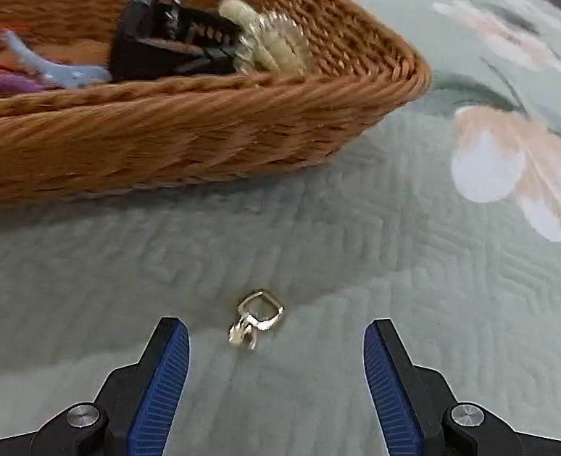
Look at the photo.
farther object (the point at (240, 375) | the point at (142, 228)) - The point at (142, 228).
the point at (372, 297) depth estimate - 170mm.
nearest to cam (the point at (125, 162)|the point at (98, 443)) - The point at (98, 443).
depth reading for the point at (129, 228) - 165mm.
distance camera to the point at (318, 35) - 230mm.
